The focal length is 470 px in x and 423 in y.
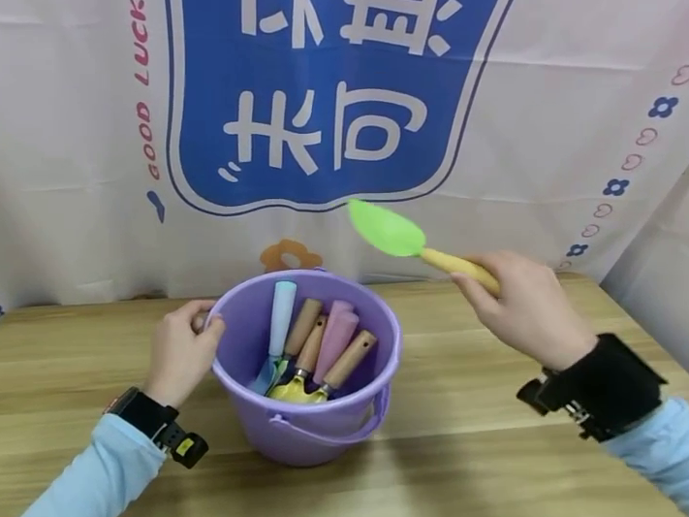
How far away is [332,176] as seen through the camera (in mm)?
648

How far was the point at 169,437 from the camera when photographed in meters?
0.396

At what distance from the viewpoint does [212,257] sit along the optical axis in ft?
2.300

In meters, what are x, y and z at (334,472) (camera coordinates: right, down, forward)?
(-0.014, 0.273, 0.554)

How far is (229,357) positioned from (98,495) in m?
0.227

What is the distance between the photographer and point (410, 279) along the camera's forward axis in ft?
2.804

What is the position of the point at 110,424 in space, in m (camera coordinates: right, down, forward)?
(-0.191, 0.152, 0.367)

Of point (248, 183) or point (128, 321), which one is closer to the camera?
point (248, 183)

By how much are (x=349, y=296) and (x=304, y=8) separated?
0.351 m

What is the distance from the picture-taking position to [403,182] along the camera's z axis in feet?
2.277

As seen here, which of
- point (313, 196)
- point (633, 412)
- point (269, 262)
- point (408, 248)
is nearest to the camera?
point (633, 412)

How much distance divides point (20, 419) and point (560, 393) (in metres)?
0.581

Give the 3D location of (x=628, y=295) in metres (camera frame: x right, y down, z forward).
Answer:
(0.496, 0.070, 0.906)

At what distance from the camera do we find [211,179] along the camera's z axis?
586 millimetres

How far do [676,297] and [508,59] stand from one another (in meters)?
0.552

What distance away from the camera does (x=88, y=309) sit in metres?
0.715

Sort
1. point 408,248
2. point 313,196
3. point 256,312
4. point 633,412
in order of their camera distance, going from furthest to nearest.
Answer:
point 313,196, point 256,312, point 408,248, point 633,412

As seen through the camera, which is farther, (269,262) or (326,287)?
(269,262)

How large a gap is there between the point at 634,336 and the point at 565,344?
482mm

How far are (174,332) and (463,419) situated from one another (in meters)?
0.395

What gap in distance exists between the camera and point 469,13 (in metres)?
0.527

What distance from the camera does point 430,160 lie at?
2.209ft

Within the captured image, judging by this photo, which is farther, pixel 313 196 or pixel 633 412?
pixel 313 196
